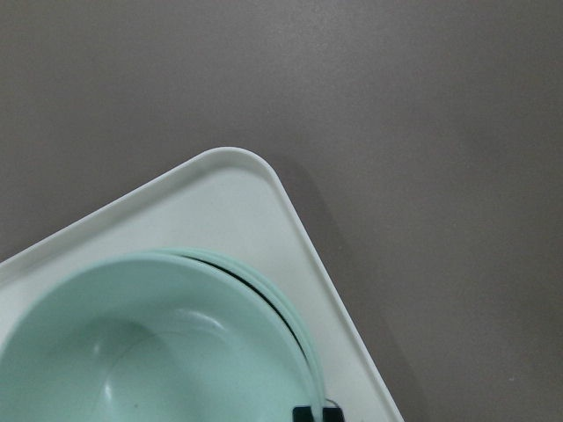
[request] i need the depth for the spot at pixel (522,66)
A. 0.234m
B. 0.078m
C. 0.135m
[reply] A
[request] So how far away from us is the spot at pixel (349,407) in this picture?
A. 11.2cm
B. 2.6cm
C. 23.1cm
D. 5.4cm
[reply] C
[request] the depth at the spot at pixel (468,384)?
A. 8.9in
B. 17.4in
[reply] A
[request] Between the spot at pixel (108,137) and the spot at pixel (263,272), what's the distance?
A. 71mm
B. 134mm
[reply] B
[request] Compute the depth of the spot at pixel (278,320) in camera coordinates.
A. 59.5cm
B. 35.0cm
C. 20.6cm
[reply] C
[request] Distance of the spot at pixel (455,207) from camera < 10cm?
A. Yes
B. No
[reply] B
